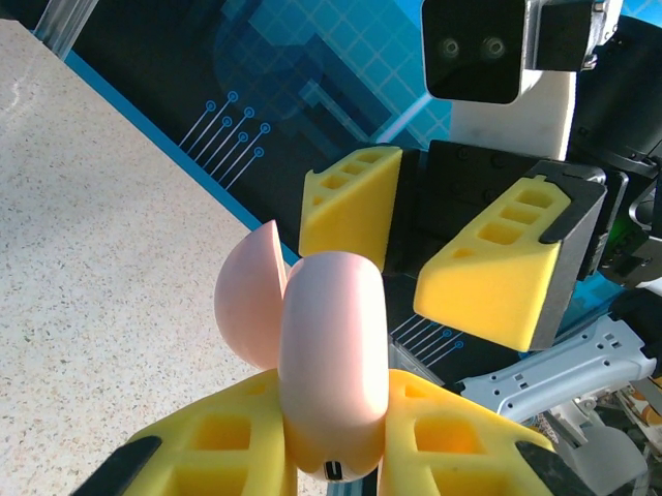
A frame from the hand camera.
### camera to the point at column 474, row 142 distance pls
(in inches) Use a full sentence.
The point at column 474, row 142 lies at roughly 7.0 in from the camera.

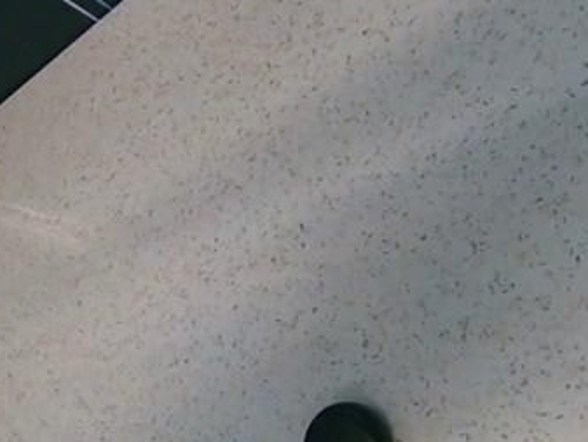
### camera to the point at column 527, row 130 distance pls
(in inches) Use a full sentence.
The point at column 527, row 130 lies at roughly 13.5 in from the camera.

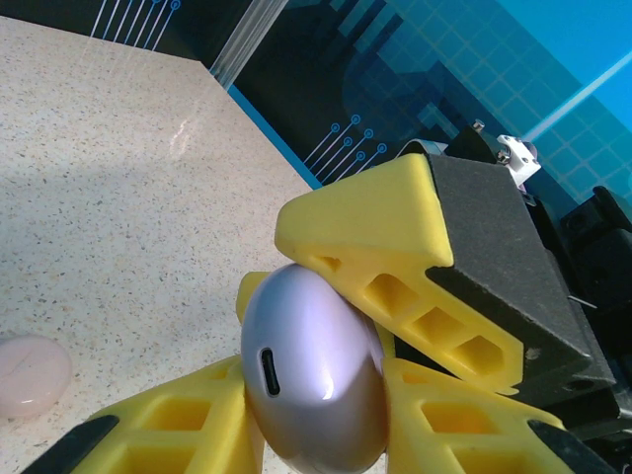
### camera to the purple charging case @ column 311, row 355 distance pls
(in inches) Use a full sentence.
The purple charging case @ column 311, row 355 lies at roughly 2.9 in from the camera.

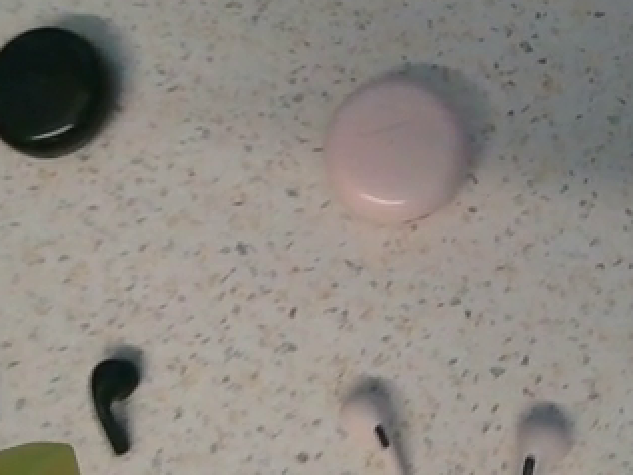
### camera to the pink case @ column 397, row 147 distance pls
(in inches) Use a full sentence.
The pink case @ column 397, row 147 lies at roughly 10.1 in from the camera.

